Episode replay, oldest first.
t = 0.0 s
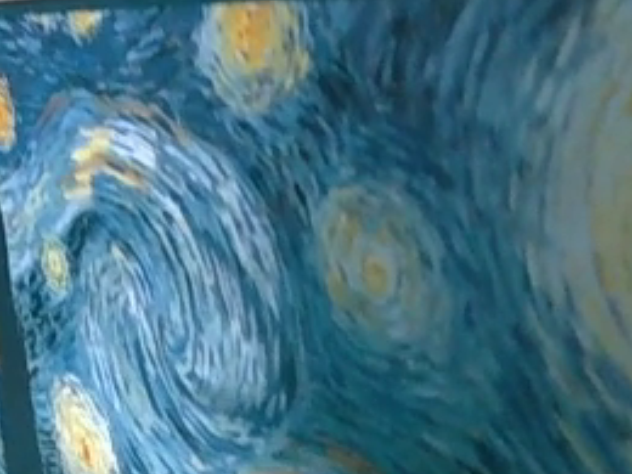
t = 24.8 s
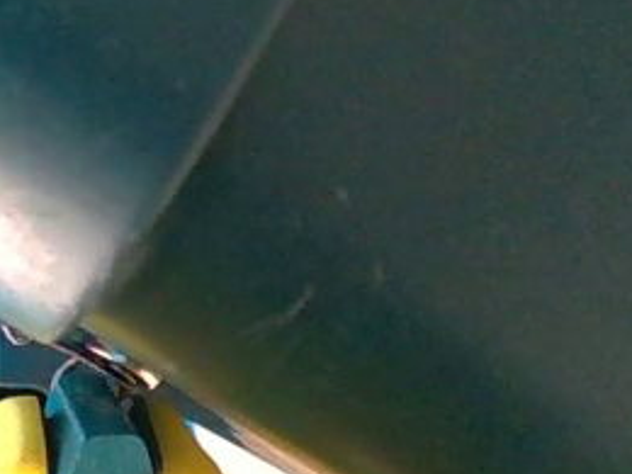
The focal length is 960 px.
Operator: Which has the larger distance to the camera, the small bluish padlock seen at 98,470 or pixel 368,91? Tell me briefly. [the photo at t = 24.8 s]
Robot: The small bluish padlock seen at 98,470 is more distant.
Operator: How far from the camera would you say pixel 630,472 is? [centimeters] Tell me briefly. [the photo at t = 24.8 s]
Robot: About 7.6cm.
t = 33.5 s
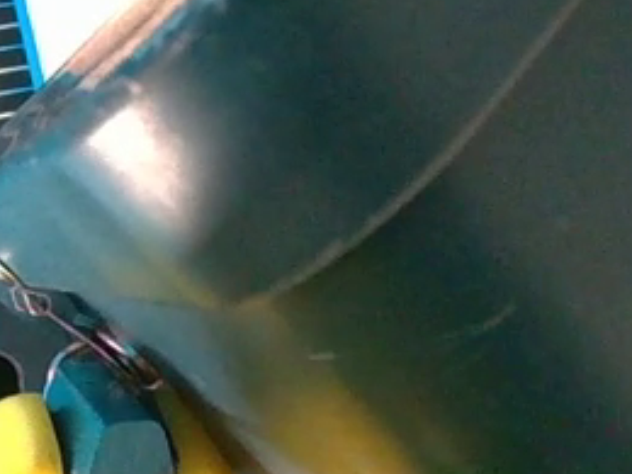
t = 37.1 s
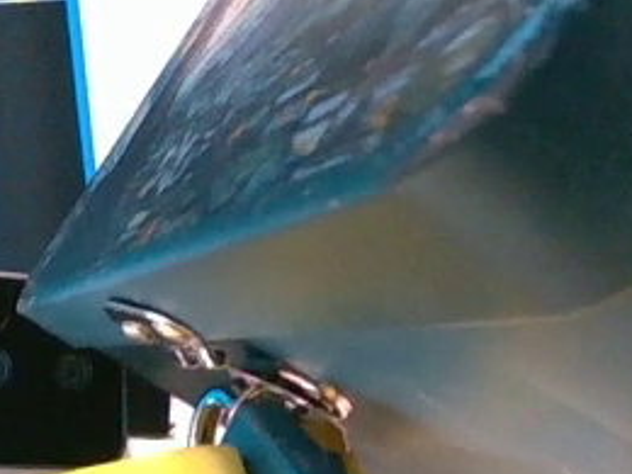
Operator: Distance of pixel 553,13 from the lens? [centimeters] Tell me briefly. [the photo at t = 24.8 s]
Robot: I'd estimate 6.8cm.
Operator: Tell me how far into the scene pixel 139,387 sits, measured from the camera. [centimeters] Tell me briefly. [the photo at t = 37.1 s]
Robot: Close to 20.8cm.
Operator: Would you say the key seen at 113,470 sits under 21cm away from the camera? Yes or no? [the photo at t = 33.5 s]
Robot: yes
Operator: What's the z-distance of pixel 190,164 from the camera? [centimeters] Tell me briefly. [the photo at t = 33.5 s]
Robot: Pixel 190,164 sits about 6.2cm away.
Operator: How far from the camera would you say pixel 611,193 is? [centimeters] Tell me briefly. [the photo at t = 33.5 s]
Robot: I'd say 6.3cm.
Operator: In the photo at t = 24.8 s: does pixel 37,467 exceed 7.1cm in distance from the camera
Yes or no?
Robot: yes
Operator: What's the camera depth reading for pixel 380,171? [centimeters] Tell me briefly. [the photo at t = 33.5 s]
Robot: Around 5.9cm.
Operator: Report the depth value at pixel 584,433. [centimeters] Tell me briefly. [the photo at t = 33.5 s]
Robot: Looks like 7.0cm.
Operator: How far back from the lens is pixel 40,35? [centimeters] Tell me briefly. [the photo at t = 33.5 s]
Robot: Estimated at 66.8cm.
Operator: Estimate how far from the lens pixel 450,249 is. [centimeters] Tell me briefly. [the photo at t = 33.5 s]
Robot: Somewhere near 6.3cm.
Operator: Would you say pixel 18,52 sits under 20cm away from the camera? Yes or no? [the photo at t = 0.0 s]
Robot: yes
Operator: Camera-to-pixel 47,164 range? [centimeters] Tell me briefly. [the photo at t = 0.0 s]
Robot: The camera is 13.4cm from pixel 47,164.
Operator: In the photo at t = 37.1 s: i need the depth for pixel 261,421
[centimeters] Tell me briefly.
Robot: Somewhere near 12.2cm.
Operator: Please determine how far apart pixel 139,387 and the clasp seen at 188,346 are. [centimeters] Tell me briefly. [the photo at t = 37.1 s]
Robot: Somewhere around 8.8cm.
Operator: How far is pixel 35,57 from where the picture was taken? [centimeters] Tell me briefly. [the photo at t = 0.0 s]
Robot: I'd estimate 13.2cm.
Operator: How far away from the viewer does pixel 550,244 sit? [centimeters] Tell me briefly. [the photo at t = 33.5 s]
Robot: That's 6.3cm.
